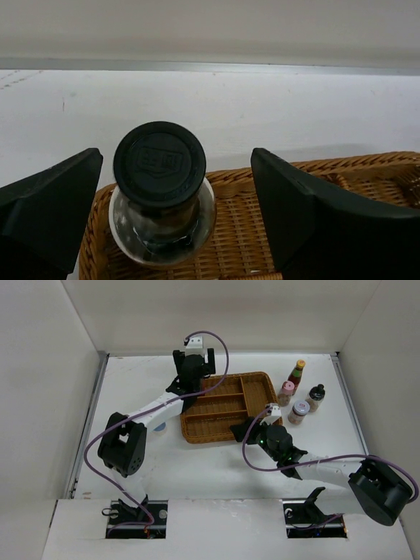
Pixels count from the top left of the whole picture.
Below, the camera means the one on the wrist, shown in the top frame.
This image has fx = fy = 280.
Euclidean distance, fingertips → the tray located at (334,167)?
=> Measured at the fingertips, my distance to the tray located at (334,167) is 23 cm.
